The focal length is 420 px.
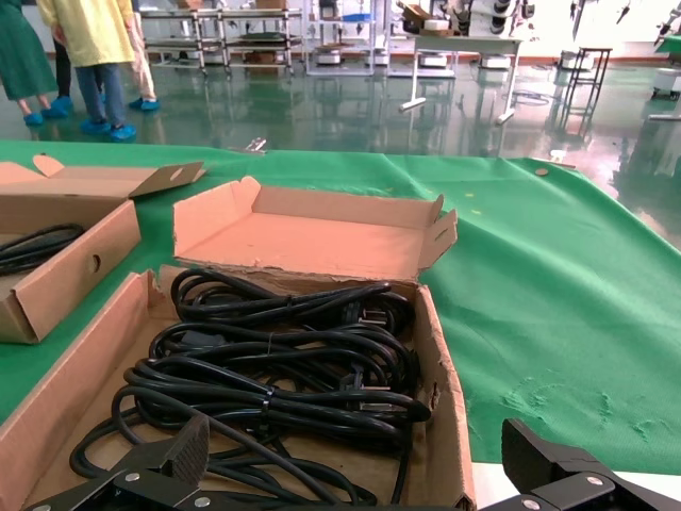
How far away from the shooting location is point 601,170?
2.446 metres

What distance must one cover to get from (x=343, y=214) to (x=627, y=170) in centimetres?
259.9

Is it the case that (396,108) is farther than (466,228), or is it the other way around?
(396,108)

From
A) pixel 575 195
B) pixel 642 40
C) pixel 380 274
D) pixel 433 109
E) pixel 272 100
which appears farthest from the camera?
pixel 642 40

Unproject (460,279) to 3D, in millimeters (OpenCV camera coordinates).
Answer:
(117, 22, 417)

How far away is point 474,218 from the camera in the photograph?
1.721 ft

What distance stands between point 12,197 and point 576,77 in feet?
14.856

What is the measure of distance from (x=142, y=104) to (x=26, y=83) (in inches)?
32.48

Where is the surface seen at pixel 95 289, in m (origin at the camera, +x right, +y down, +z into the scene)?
(-0.242, 0.031, 0.405)

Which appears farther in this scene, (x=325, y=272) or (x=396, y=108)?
(x=396, y=108)

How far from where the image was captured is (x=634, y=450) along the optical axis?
260 mm

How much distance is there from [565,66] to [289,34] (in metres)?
2.897

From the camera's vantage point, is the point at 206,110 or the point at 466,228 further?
the point at 206,110

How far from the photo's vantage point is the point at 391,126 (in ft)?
10.437

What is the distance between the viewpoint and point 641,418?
280 millimetres

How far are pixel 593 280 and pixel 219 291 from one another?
0.360m

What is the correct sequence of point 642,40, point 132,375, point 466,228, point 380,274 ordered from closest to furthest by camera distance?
point 132,375 → point 380,274 → point 466,228 → point 642,40

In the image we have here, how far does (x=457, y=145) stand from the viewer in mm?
2811

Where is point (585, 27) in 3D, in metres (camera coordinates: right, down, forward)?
(2.269, -2.148, 3.844)

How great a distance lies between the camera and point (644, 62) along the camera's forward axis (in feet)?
14.850

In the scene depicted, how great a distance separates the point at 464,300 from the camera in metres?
0.387

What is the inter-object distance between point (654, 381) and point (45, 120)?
4.426 m

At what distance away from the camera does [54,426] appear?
0.252 metres
